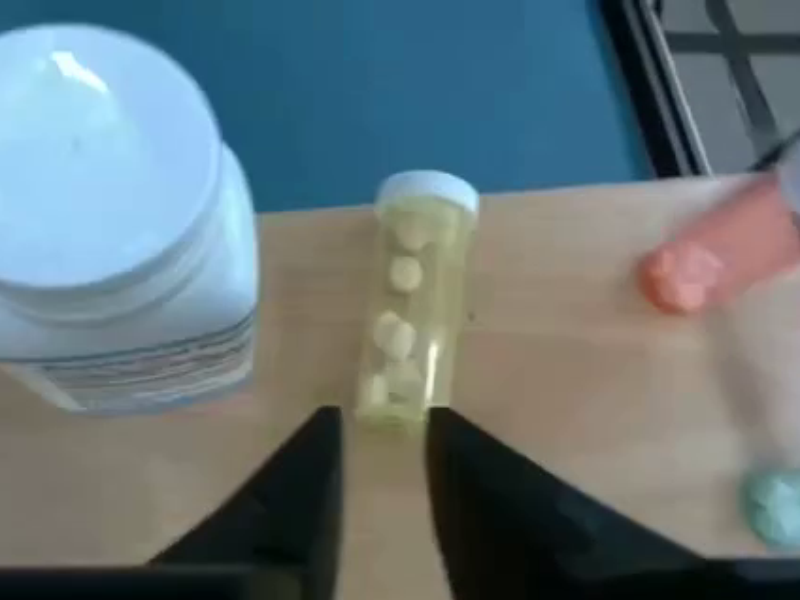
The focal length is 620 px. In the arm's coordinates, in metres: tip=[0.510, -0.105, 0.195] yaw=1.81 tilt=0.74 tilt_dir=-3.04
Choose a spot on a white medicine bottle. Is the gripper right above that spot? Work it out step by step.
White medicine bottle: at (72, 206)
Where the gripper would land: (359, 479)
Gap right in the picture ≈ -0.050 m
Gap up in the picture ≈ 0.019 m
Picture right, in the arm's axes = (cos(yaw), sin(yaw)) = (cos(1.81), sin(1.81)) = (-0.237, 0.972)
Picture up, in the arm's axes = (-sin(yaw), cos(yaw)) = (-0.972, -0.237)
Move = gap right × picture right + gap up × picture up = -0.050 × (-0.237, 0.972) + 0.019 × (-0.972, -0.237) = (-0.007, -0.053) m
Goal = tip + move = (0.510, -0.105) + (-0.007, -0.053) = (0.503, -0.158) m
Length of the move = √((-0.007)² + (-0.053)²) = 0.053 m
Lined up (within 0.02 m)? 0.053 ≥ 0.02, so no
